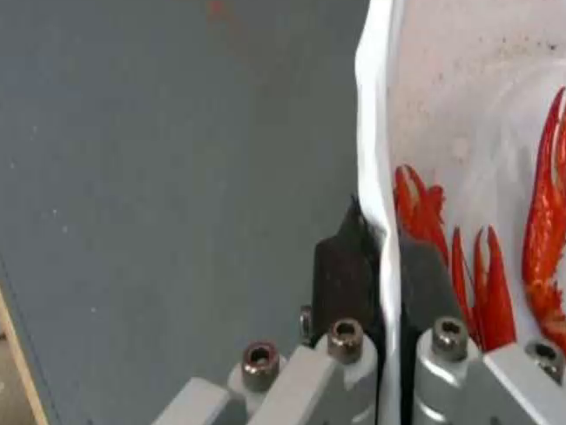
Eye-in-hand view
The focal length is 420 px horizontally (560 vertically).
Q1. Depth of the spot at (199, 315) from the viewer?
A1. around 18.1 cm

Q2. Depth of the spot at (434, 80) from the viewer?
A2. around 16.8 cm

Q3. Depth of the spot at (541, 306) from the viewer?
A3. around 16.3 cm

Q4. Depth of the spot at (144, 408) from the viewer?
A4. around 17.2 cm

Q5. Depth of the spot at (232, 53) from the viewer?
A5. around 21.3 cm

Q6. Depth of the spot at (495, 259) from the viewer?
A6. around 16.7 cm

